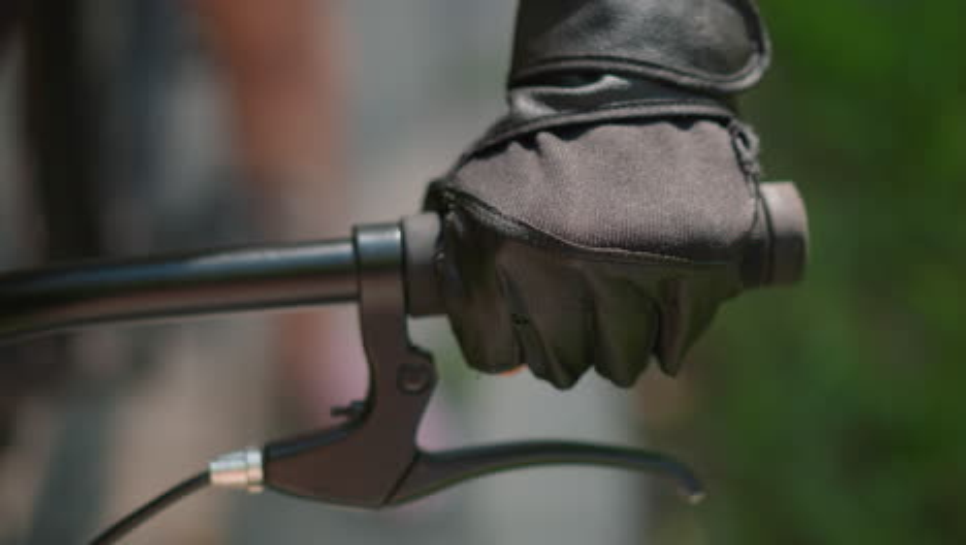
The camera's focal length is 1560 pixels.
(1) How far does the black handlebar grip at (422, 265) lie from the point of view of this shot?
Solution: That's 501 mm.
